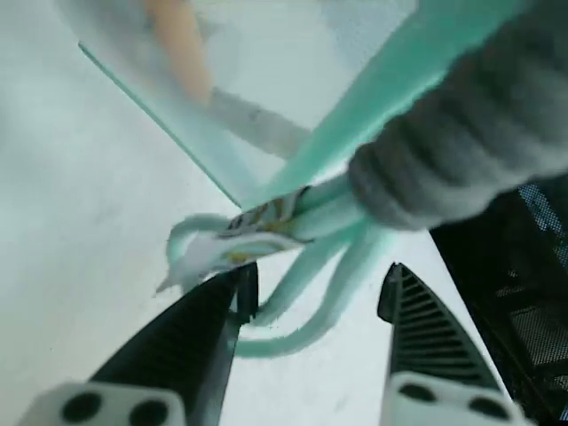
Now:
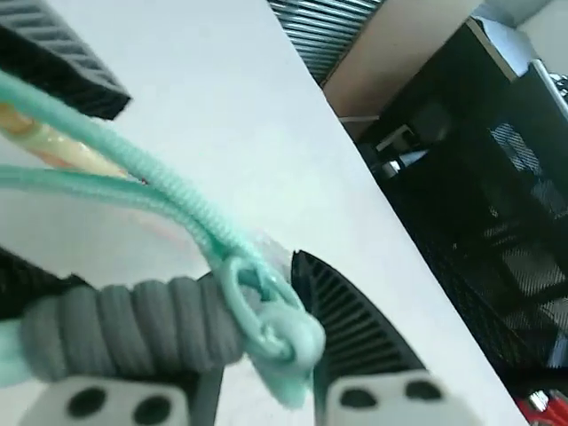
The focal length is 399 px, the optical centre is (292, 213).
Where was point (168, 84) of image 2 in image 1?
[282, 76]
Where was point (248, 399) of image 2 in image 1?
[319, 343]
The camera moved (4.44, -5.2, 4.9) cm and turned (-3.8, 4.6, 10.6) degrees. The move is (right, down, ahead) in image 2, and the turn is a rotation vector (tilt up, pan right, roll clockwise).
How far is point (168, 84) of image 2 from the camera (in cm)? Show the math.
Same point in image 1: (282, 76)
Lens distortion: small
With the camera's turn undone = (282, 76) rotated by (3.8, -4.6, -10.6) degrees = (221, 52)
Disparity in x = 221 - 168 = 53 px
Pixels from centre = 221 - 292 = -71 px
Depth = (focal length * move right - pixels from centre * move ahead) / disparity = (399 * 4.44 - (-71) * 4.9) / 53 = (1771.56 - (-347.9)) / 53 = 2119.46 / 53 = 40.0 cm
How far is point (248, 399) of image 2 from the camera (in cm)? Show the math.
Same point in image 1: (319, 343)
Lens distortion: small
With the camera's turn undone = (319, 343) rotated by (3.8, -4.6, -10.6) degrees = (307, 310)
Disparity in y = 310 - 399 = -89 px
Pixels from centre = 310 - 213 = 97 px
Depth = (focal length * move down - pixels from centre * move ahead) / disparity = (399 * (-5.2) - 97 * 4.9) / (-89) = (-2074.8 - 475.3) / (-89) = -2550.1 / (-89) = 28.7 cm
